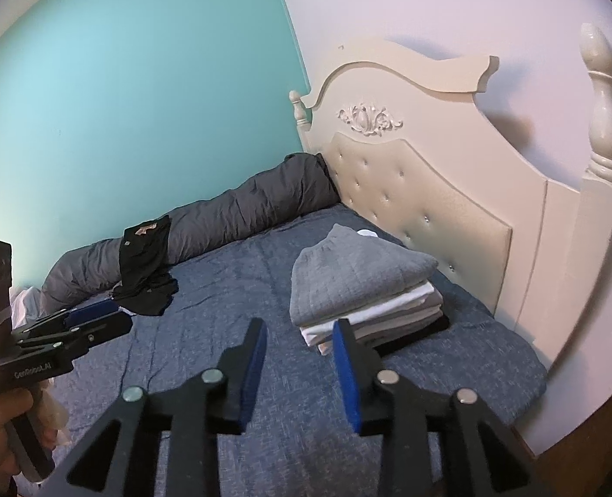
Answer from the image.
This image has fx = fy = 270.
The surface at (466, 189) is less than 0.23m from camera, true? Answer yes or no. no
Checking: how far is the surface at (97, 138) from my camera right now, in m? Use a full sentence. The distance between the lens and the surface at (97, 138) is 1.043m.
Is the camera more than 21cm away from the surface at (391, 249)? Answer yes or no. yes
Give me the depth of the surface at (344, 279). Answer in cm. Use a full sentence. The surface at (344, 279) has a depth from the camera of 43.4cm.
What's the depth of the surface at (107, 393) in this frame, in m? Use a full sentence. The surface at (107, 393) lies at roughly 0.544m from the camera.
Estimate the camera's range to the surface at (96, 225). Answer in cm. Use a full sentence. Relative to the camera, the surface at (96, 225) sits at a depth of 122.2cm.
